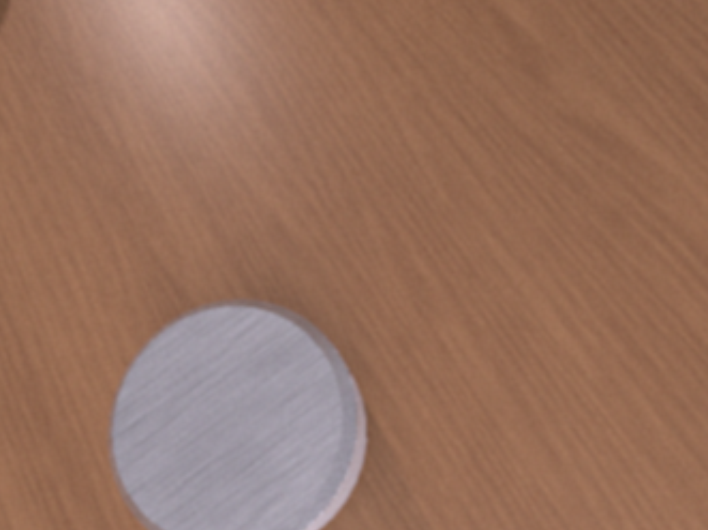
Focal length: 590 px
**Question:** In three-dimensional space, how far apart are the can @ (236, 430) and point (437, 189)? Give it in metres.
**Answer:** 0.12 m

**Question:** I want to know how far point (561, 372) is from the camera. Give it in metres.
**Answer:** 0.21 m

**Question:** How far is point (561, 372) from point (174, 122)? Give it in metres.
**Answer:** 0.20 m

**Question:** what is distance between point (191, 496) and point (244, 114)
Give it in metres.
**Answer:** 0.17 m

